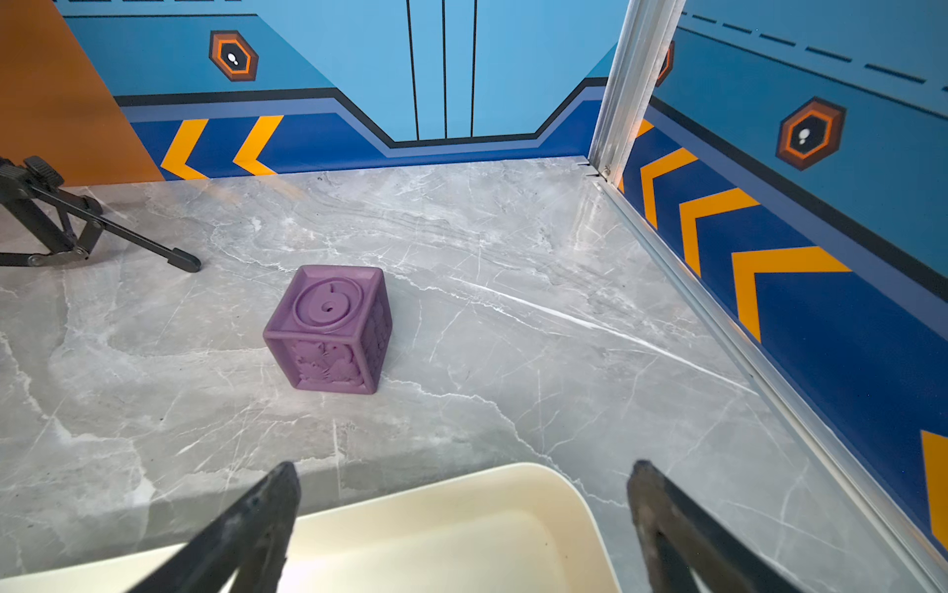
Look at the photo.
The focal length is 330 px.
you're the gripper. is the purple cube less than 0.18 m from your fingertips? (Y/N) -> Y
